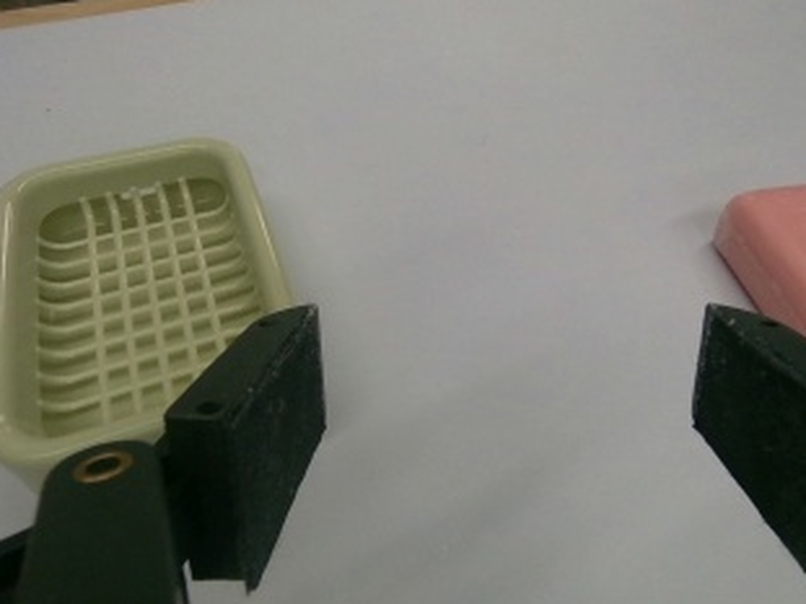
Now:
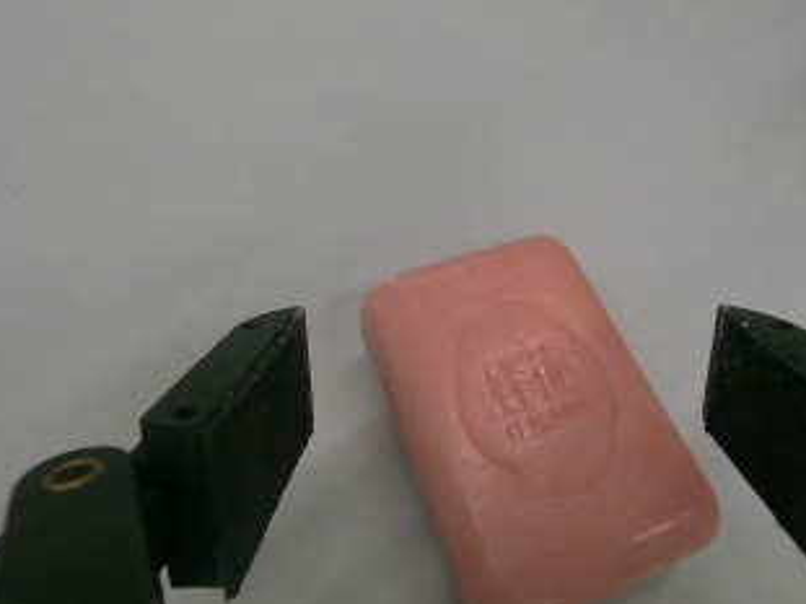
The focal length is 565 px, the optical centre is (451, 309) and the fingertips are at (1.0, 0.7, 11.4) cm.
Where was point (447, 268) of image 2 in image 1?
[779, 189]
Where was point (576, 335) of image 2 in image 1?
out of view
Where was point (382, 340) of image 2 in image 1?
[749, 218]
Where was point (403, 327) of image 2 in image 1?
[763, 211]
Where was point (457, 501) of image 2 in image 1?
out of view
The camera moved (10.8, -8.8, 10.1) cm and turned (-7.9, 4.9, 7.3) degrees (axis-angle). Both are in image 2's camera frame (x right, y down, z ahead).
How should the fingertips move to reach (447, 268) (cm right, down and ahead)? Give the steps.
Same point in image 1: (779, 189)
Lens distortion: small
Without the rotation = (779, 189) rotated by (7.9, -4.9, -7.3) degrees = (708, 74)
Parallax in x = 708 − 447 = 261 px
Pixels from centre = 708 − 451 = 257 px
Depth = (focal length × move right − pixels from centre × move ahead) ÷ parallax = (565 × 10.8 − 257 × 10.1) ÷ 261 = (6102 − 2595.7) ÷ 261 = 3506.3 ÷ 261 = 13.4 cm
Right of the camera = (x − centre x) × depth ÷ focal length = (447 − 451) × 13.4 ÷ 565 = -0.1 cm
Down from the camera = (y − centre y) × depth ÷ focal length = (268 − 309) × 13.4 ÷ 565 = -1.0 cm
Offset = (right, down, depth) − fingertips = (-0.1, -1.0, 13.4) − (1.0, 0.7, 11.4) = (-1.1, -1.7, 2.0) cm
Is that point where the fingertips would close? no
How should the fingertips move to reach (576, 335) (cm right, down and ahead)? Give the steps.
Same point in image 1: out of view, so can't triangulate
Estimated depth ≈ 12.4 cm
Right of the camera = (x − centre x) × depth ÷ focal length = (576 − 451) × 12.4 ÷ 565 = 2.7 cm
Down from the camera = (y − centre y) × depth ÷ focal length = (335 − 309) × 12.4 ÷ 565 = 0.6 cm
Offset = (right, down, depth) − fingertips = (2.7, 0.6, 12.4) − (1.0, 0.7, 11.4) = (1.7, -0.1, 1.0) cm
Is that point where the fingertips would close? maybe
